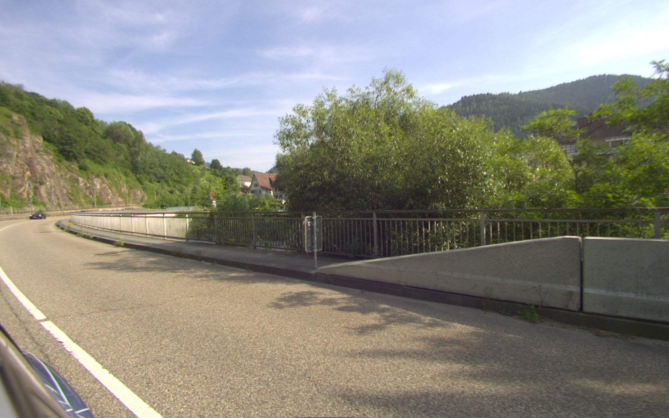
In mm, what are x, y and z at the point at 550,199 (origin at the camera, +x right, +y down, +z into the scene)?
(4436, -158, 6961)

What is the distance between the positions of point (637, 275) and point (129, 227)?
71.3 feet

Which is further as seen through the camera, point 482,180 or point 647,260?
point 482,180

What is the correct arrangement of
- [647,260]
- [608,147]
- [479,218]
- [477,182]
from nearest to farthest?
[647,260], [608,147], [477,182], [479,218]

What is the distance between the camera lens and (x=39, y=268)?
9.91m

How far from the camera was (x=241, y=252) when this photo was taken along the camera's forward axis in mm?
11033

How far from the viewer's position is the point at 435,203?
8080mm

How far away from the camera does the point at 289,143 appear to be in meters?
10.1

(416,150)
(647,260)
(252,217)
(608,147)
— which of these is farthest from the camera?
(252,217)

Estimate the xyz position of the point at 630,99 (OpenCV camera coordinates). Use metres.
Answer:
(5.47, -1.91, 6.30)

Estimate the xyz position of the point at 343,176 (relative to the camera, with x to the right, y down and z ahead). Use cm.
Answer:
(36, -79, 910)

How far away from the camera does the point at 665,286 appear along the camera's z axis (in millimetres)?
3891

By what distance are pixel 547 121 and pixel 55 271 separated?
38.2 feet

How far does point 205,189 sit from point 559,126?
36.9 feet

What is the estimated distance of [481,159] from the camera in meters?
7.56

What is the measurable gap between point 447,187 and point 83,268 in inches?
384

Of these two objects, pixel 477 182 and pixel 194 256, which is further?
pixel 194 256

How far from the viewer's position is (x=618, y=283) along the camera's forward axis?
4136 mm

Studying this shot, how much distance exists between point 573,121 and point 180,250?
10.8 meters

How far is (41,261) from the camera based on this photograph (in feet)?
36.9

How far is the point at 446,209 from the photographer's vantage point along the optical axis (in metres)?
6.85

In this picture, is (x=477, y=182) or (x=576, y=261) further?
(x=477, y=182)

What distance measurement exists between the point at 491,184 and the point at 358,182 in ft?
10.2
